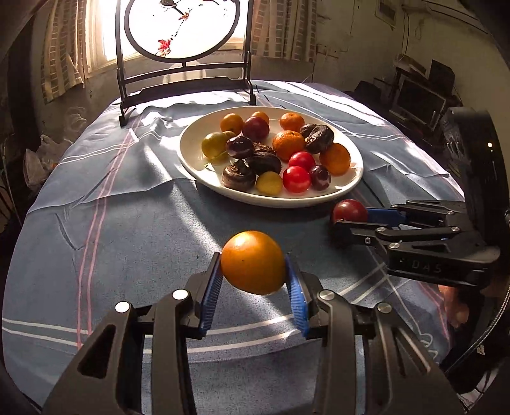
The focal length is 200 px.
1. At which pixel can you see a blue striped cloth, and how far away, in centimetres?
127,230, 17.5 cm
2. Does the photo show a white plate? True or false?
True.
